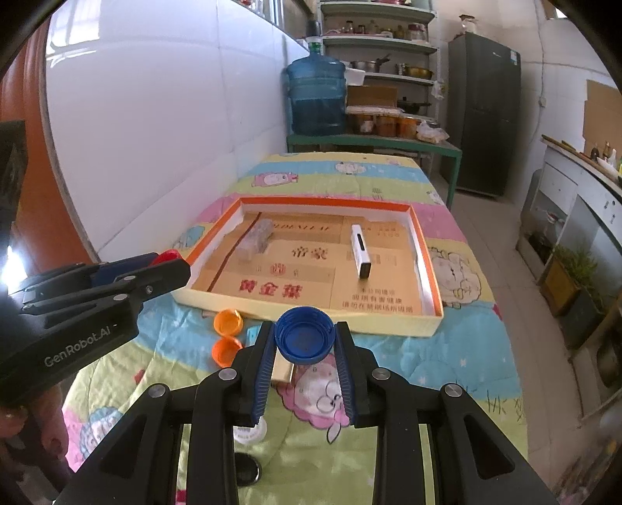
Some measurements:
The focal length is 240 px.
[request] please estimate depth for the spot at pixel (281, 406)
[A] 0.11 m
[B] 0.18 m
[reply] [B] 0.18 m
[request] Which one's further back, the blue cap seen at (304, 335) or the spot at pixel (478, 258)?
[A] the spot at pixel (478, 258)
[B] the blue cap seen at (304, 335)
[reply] [A] the spot at pixel (478, 258)
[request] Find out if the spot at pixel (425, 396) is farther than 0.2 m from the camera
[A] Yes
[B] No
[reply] [B] No
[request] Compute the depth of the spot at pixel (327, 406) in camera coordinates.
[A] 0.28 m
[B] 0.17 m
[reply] [B] 0.17 m
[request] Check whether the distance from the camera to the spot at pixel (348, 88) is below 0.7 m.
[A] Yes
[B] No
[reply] [B] No
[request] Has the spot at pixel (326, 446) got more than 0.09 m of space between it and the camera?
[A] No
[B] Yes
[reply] [B] Yes
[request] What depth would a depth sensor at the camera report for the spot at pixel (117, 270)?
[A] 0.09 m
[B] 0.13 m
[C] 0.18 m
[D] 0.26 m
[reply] [B] 0.13 m
